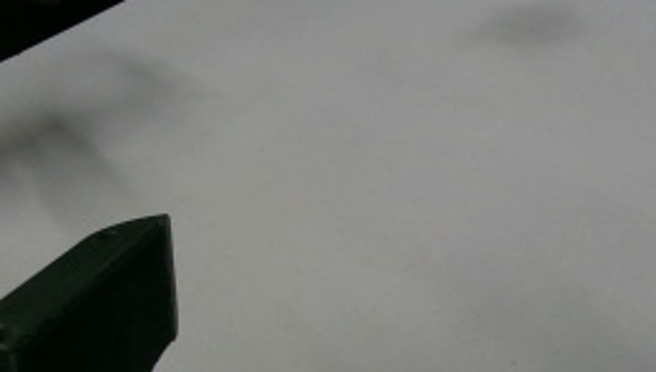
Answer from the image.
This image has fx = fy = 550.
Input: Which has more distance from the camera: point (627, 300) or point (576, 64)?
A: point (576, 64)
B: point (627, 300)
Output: A: point (576, 64)
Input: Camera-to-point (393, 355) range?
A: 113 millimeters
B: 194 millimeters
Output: B: 194 millimeters
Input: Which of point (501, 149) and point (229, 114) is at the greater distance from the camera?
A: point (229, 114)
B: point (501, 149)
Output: A: point (229, 114)
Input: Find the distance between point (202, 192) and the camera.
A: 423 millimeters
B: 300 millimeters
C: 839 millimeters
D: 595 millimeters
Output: B: 300 millimeters
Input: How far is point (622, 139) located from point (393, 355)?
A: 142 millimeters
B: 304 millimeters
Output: A: 142 millimeters
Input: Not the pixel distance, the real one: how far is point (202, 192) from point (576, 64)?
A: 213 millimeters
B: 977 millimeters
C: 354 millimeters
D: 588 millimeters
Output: A: 213 millimeters
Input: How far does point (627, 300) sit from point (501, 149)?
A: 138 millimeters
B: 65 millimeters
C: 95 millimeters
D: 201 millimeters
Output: C: 95 millimeters
